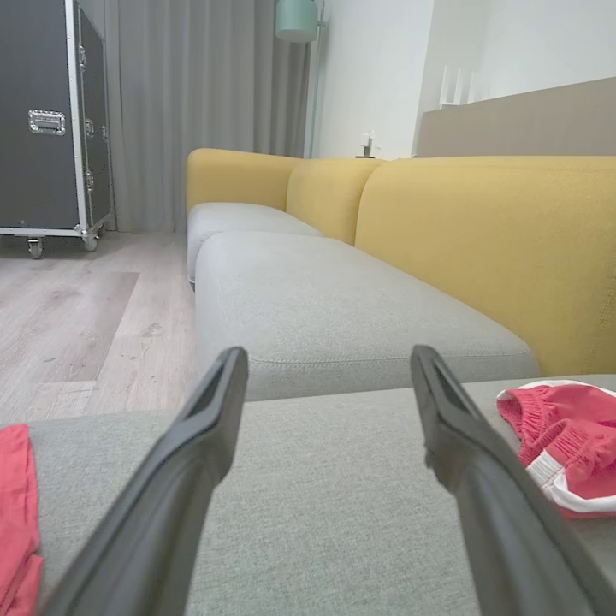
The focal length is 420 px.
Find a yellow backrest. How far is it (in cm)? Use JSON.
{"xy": [578, 245], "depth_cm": 72.5}
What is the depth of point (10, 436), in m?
0.305
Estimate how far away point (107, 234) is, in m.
2.961
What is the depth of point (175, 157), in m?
3.193
